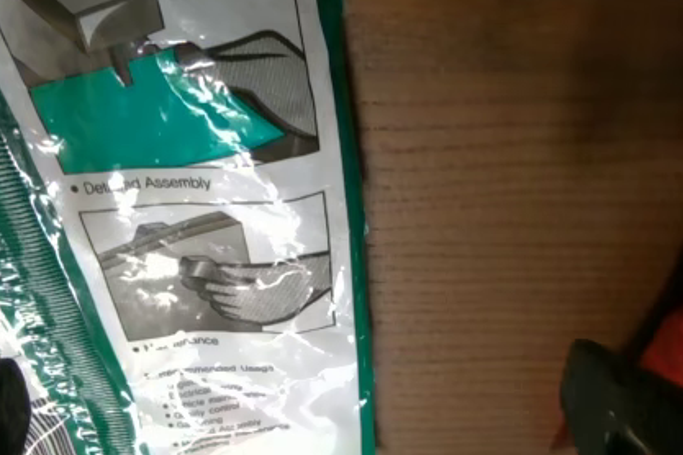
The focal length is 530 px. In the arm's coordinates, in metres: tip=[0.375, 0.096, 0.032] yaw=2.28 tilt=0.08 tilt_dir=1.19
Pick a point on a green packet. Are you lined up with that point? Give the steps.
Green packet: pixel (156, 190)
Where the gripper would land: (277, 293)
Error right in the image ≈ -0.023 m
Error up in the image ≈ 0.028 m
Image right, in the arm's axes = (cos(yaw), sin(yaw)) = (cos(2.28), sin(2.28)) = (-0.651, 0.759)
Image up, in the arm's axes = (-sin(yaw), cos(yaw)) = (-0.759, -0.651)
Move = error right × image right + error up × image up = -0.023 × (-0.651, 0.759) + 0.028 × (-0.759, -0.651) = (-0.006, -0.036) m
Goal = tip + move = (0.375, 0.096) + (-0.006, -0.036) = (0.369, 0.060) m
Distance to move = √((-0.006)² + (-0.036)²) = 0.036 m
Lined up (within 0.02 m)? 0.036 ≥ 0.02, so no
